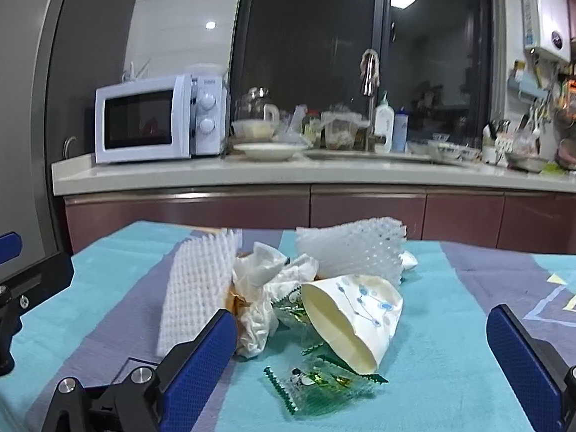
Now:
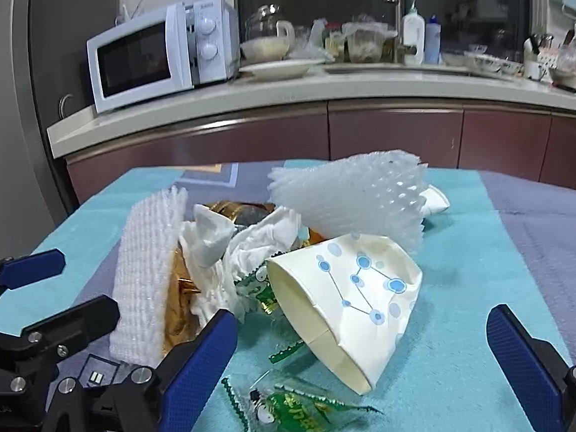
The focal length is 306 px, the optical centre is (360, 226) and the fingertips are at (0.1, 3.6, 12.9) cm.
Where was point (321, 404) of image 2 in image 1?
[342, 379]
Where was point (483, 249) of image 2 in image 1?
[444, 293]
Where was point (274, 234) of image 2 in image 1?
[299, 273]
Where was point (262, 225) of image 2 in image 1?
[290, 266]
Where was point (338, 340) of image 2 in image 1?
[354, 333]
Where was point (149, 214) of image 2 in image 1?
[208, 247]
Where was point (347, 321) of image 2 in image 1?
[358, 323]
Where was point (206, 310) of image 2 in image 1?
[251, 319]
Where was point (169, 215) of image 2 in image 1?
[228, 248]
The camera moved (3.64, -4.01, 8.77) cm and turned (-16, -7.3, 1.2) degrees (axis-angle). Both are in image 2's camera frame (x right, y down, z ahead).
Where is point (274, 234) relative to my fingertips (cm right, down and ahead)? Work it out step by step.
Match in image 1: (299, 273)
Lens distortion: small
Corrected for the turn = (299, 273) rotated by (16, 7.3, -1.2) degrees = (339, 188)
Disparity in x = 339 - 274 = 65 px
Pixels from centre = 339 - 360 = -21 px
Depth = (focal length * move right - pixels from centre * move ahead) / disparity = (306 * 3.64 - (-21) * 8.77) / 65 = (1113.84 - (-184.17)) / 65 = 1298.01 / 65 = 20.0 cm
Right of the camera ~ -5.8 cm
Down from the camera ~ 0.6 cm
Offset = (right, down, depth) - fingertips = (-5.8, 0.6, 20.0) - (0.1, 3.6, 12.9) = (-5.9, -3.0, 7.1) cm
Between the fingers? no
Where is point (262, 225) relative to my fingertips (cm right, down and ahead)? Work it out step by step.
Match in image 1: (290, 266)
Lens distortion: small
Corrected for the turn = (290, 266) rotated by (16, 7.3, -1.2) degrees = (330, 181)
Disparity in x = 330 - 262 = 68 px
Pixels from centre = 330 - 360 = -30 px
Depth = (focal length * move right - pixels from centre * move ahead) / disparity = (306 * 3.64 - (-30) * 8.77) / 68 = (1113.84 - (-263.1)) / 68 = 1376.94 / 68 = 20.2 cm
Right of the camera ~ -6.7 cm
Down from the camera ~ -0.1 cm
Offset = (right, down, depth) - fingertips = (-6.7, -0.1, 20.2) - (0.1, 3.6, 12.9) = (-6.8, -3.7, 7.3) cm
Between the fingers? no
